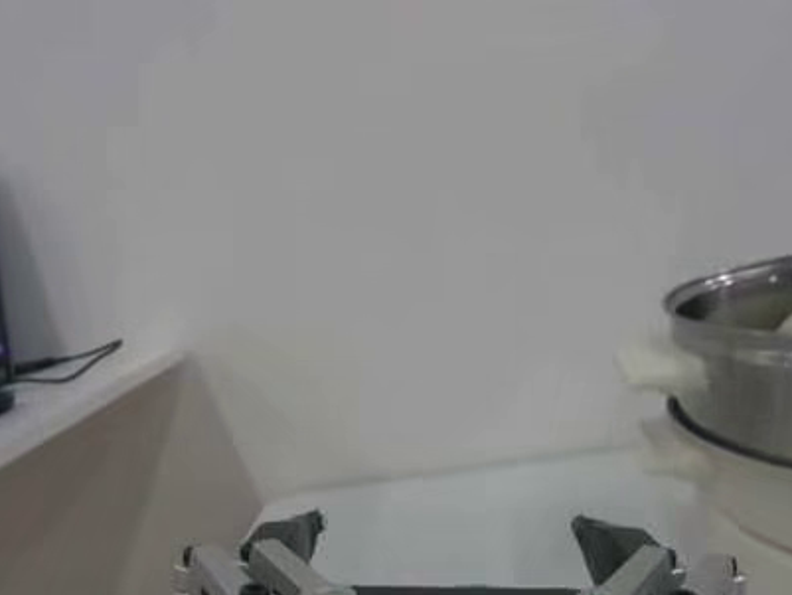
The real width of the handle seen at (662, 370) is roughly 5.0 centimeters.
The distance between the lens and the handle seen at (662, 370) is 40.7 centimeters.
